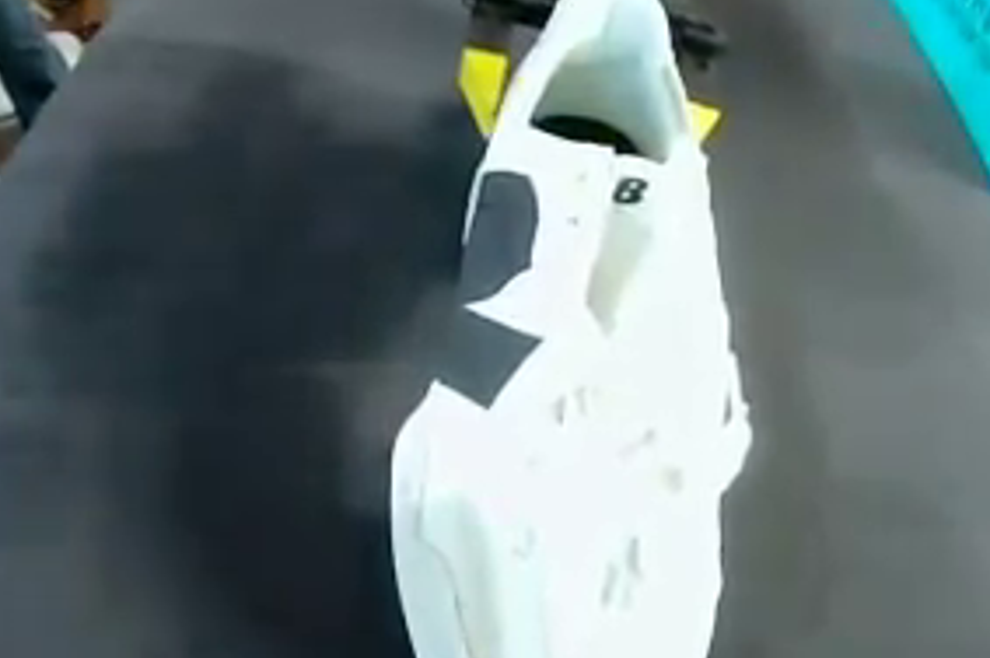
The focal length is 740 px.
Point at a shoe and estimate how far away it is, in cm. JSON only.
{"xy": [564, 463], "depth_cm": 20.0}
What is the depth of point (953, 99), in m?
0.43
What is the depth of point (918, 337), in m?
0.32
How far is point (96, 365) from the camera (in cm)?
30.4
